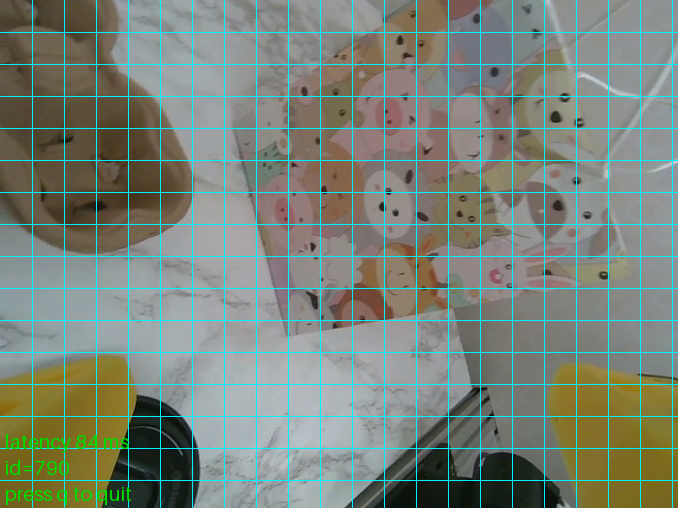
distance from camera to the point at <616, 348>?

635 mm

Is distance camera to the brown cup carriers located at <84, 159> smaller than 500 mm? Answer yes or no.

yes

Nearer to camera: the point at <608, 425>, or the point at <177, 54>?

the point at <608, 425>

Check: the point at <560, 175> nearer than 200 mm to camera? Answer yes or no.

no

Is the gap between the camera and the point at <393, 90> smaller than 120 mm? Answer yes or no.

no

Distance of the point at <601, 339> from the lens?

646 mm

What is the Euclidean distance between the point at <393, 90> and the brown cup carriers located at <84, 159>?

212 mm

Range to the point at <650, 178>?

606 mm

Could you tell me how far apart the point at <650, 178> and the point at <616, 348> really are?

262 mm

